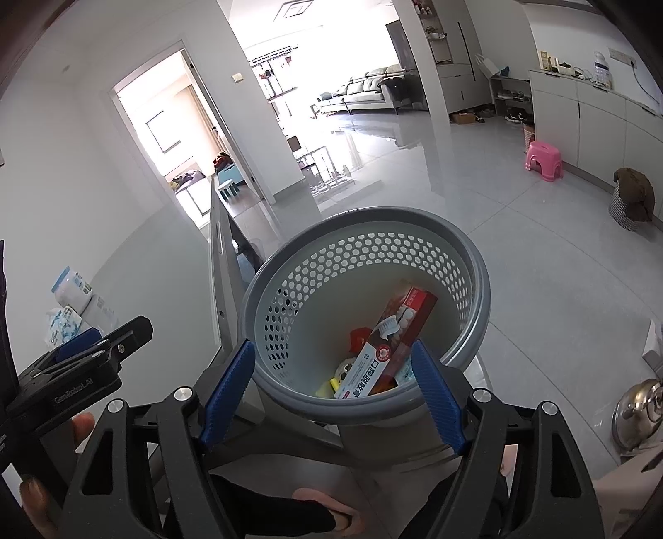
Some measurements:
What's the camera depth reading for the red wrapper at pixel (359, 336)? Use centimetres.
43 centimeters

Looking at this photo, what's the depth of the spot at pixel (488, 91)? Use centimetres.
243 centimeters

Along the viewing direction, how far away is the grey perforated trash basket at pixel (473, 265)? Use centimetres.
21 centimeters

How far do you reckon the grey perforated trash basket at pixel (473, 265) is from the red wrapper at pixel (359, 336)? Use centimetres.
27 centimeters

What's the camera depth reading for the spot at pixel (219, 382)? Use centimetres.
8 centimeters

